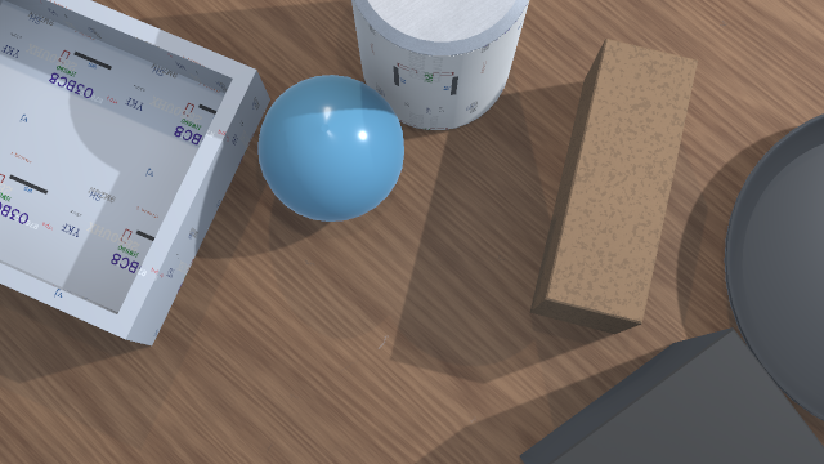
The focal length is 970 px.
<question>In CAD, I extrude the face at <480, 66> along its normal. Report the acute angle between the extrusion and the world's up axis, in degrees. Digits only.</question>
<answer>90</answer>
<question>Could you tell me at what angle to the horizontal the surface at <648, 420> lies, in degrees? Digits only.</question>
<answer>0</answer>
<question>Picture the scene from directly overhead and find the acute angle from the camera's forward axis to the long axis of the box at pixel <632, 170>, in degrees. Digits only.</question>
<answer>15</answer>
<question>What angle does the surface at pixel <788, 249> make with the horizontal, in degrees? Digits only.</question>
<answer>0</answer>
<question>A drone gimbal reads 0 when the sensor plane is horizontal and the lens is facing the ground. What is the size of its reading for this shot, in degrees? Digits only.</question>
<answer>10</answer>
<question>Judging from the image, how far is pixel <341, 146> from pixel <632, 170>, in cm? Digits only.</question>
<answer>13</answer>
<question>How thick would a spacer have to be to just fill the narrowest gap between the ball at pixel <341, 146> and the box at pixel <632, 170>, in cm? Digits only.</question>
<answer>7</answer>
